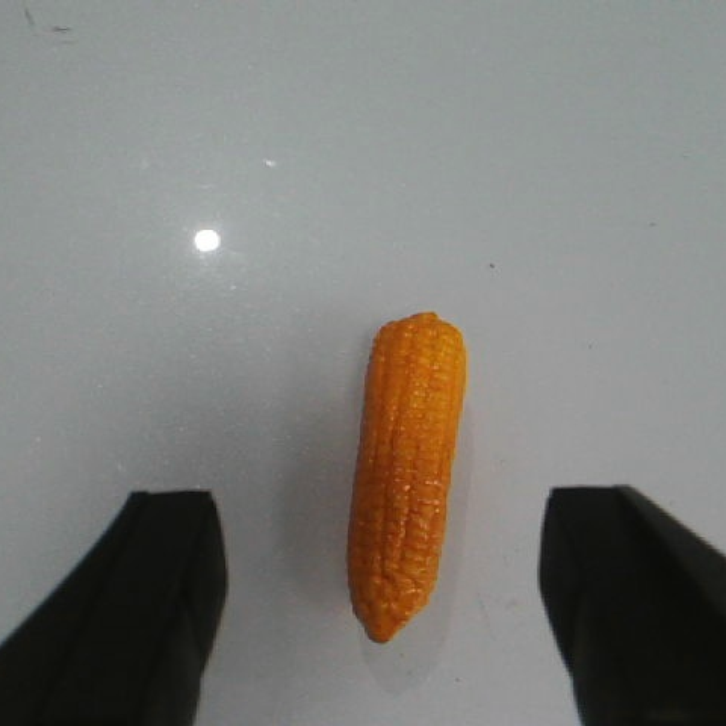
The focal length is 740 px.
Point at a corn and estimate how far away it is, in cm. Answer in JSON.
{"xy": [418, 363], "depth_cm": 31.4}
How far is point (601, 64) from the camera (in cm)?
44.9
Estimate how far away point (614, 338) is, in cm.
37.6
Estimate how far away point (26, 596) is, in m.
0.309
